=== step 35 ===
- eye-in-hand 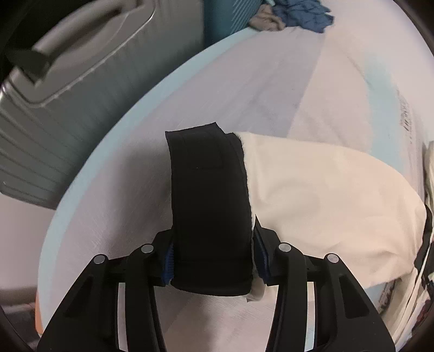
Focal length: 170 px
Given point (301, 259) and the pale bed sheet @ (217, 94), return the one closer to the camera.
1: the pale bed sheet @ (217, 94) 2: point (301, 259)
2
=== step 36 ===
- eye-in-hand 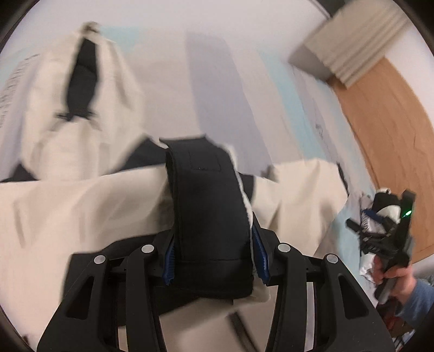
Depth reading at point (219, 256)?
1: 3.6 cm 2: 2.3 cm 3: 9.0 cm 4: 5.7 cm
3
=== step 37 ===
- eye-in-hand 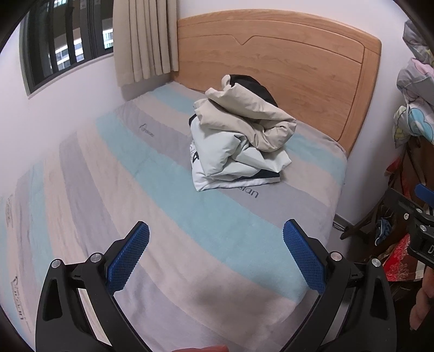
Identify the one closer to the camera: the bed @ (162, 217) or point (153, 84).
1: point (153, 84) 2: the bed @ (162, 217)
2
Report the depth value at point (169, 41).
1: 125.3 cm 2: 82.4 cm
2
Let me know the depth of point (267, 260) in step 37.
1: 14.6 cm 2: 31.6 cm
2
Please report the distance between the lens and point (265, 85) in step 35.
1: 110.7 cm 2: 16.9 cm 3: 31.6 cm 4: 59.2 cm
2
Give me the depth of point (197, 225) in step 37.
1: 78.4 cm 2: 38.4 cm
2
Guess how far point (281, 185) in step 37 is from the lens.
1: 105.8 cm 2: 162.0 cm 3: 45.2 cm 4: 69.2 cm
3
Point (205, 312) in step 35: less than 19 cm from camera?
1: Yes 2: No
1
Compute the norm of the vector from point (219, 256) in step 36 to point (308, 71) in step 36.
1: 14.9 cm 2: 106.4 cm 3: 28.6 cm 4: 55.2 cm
2
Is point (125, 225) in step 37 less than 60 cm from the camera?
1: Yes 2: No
1
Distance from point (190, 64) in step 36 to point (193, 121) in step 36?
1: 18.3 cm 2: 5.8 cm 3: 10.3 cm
1
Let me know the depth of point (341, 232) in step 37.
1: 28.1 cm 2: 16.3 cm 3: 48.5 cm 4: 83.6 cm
4
